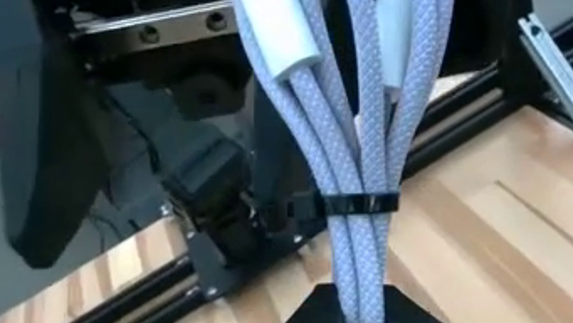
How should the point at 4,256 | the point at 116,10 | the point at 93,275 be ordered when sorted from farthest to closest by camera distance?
the point at 4,256 → the point at 93,275 → the point at 116,10

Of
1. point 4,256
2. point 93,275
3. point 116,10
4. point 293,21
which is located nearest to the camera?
point 293,21

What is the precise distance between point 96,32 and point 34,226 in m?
0.074

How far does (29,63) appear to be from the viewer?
5.18 inches

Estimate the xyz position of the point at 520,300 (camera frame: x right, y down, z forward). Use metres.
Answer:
(0.201, 0.119, 0.449)

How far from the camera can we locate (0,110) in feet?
0.410

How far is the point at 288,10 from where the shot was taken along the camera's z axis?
0.309 feet

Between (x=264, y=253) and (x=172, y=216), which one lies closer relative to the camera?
(x=264, y=253)

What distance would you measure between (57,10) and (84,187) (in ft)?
0.172

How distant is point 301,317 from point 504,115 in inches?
23.82

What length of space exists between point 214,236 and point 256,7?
482 millimetres

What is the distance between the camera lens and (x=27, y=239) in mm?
106

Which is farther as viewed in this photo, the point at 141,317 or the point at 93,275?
the point at 93,275

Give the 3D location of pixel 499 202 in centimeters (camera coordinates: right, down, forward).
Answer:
(21.6, 4.2, 54.0)

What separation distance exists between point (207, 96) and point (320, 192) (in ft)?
0.347

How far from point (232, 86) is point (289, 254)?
431mm

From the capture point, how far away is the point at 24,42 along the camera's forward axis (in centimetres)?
13.6

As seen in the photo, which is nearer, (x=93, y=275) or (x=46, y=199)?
(x=46, y=199)

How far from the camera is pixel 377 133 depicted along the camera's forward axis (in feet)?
0.306

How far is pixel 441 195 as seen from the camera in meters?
0.578

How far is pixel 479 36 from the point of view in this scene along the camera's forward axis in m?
0.167

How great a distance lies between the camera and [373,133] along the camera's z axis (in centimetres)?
9.3

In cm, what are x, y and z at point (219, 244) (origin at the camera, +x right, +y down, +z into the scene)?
(-7.1, 8.8, 57.4)
